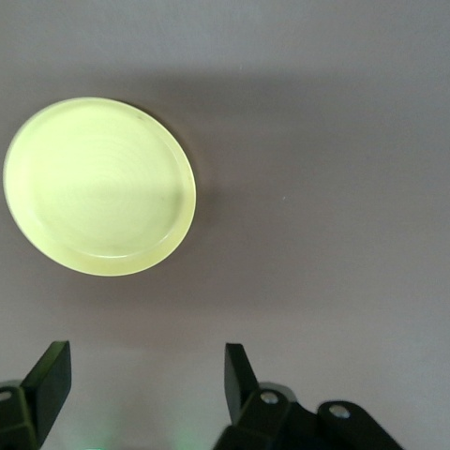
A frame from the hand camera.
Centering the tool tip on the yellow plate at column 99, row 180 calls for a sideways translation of 6.1 cm to the left.
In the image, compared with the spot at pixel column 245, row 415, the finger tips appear higher.
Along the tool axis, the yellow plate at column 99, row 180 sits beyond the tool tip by 21.0 cm.
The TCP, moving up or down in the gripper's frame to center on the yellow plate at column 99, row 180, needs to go 8.2 cm up.
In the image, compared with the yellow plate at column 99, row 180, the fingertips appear lower.
